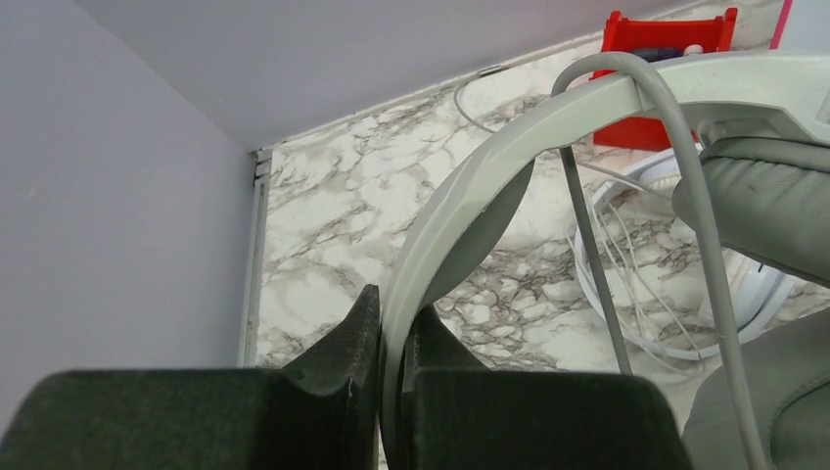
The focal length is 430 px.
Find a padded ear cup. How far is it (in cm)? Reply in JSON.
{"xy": [767, 173], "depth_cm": 10.0}
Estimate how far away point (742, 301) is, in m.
0.330
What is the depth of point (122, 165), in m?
0.491
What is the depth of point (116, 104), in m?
0.504
